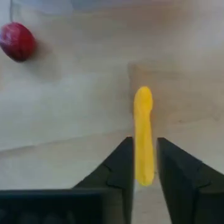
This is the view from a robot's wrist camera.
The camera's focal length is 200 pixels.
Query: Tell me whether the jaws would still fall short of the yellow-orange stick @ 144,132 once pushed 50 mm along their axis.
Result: no
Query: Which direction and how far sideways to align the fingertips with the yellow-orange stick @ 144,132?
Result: left 2 mm
